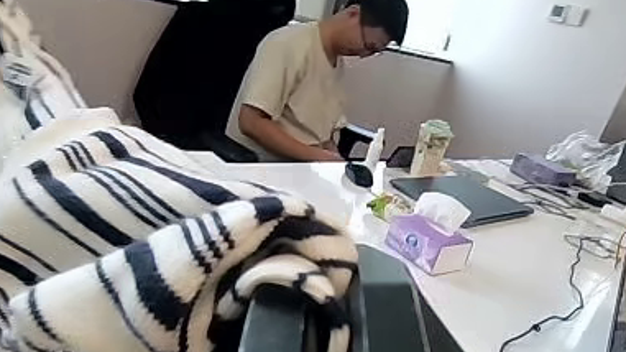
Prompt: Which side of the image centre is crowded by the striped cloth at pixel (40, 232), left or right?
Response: left

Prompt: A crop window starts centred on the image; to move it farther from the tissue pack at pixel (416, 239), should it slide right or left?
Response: left

